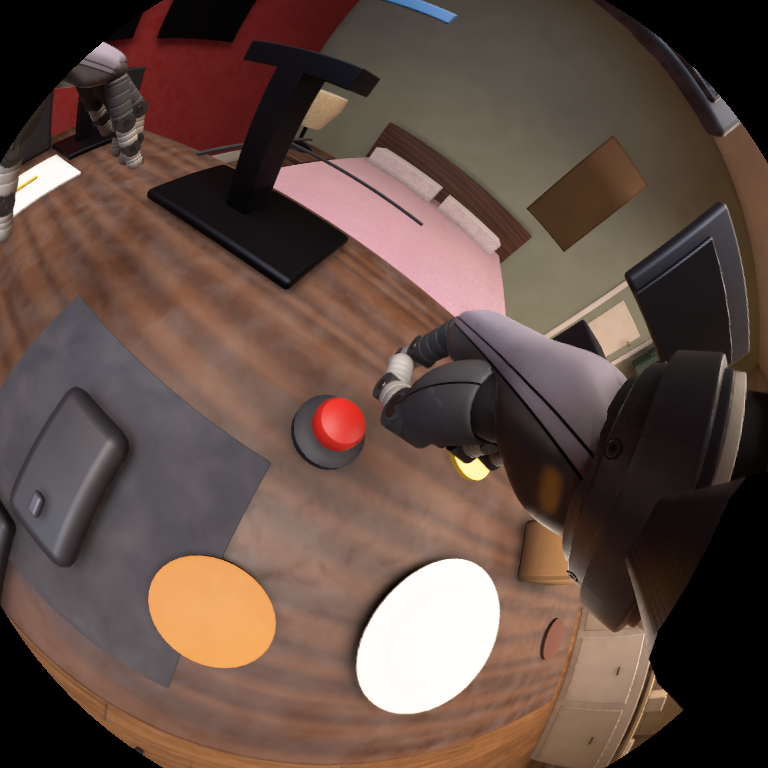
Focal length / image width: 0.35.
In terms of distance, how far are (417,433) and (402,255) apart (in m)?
1.013

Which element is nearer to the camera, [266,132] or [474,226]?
[266,132]

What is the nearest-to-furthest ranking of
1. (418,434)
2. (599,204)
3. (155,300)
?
(418,434), (155,300), (599,204)

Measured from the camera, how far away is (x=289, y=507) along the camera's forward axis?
193 mm

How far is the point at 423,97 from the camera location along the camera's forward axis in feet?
3.855

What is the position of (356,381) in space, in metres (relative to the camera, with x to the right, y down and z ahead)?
(-0.030, -0.003, 0.285)

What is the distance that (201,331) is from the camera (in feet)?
0.688

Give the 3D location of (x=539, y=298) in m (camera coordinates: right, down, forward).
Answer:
(1.486, -0.817, 2.164)

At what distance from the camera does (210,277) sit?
23.5 centimetres

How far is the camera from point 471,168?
1.546 metres

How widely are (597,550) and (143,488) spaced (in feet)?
0.795

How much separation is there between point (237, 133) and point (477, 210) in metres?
2.107

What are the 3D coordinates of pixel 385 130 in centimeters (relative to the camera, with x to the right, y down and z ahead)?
(1.2, -199.1, 142.6)

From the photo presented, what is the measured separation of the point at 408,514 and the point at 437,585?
8.5 cm

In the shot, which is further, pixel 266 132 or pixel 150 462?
pixel 266 132

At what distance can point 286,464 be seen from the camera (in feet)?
0.683

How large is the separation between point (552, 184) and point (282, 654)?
8.527 ft

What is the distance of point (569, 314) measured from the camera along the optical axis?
213.8 cm

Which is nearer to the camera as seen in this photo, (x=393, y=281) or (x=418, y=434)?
(x=418, y=434)

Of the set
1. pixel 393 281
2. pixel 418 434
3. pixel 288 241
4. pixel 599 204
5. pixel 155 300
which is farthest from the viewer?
pixel 599 204

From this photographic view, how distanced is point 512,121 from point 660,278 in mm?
2139

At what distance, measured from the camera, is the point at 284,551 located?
0.173 meters

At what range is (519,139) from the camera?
3.996 ft
